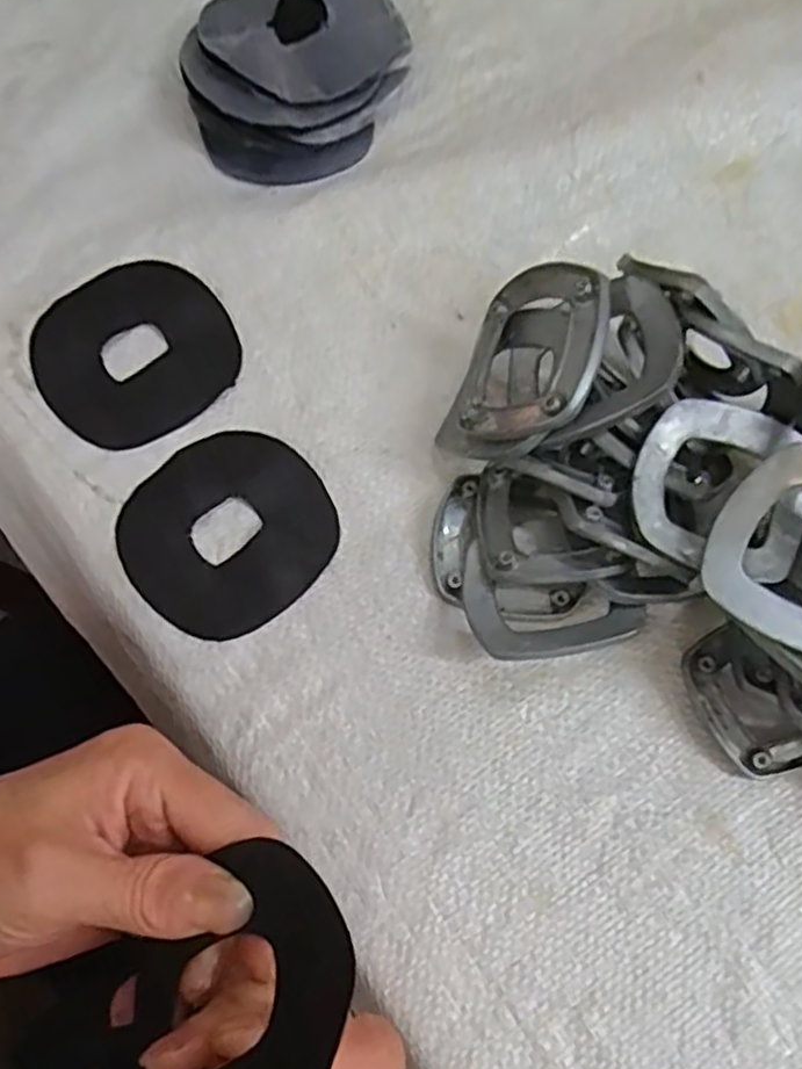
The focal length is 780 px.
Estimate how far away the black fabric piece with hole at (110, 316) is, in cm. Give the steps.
Opposite edges: (47, 405), (220, 302)
Physical size ≈ 8.4 cm
Apparent size = √((220 − 47)² + (405 − 302)²) = 201 px
Distance = focal length × physical size ÷ apparent size = 780 × 8.4 ÷ 201 = 32.6 cm
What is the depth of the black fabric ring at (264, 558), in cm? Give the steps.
Opposite edges: (151, 607), (302, 457)
Physical size ≈ 8.4 cm
Apparent size = √((302 − 151)² + (607 − 457)²) = 213 px
Distance = focal length × physical size ÷ apparent size = 780 × 8.4 ÷ 213 = 30.8 cm
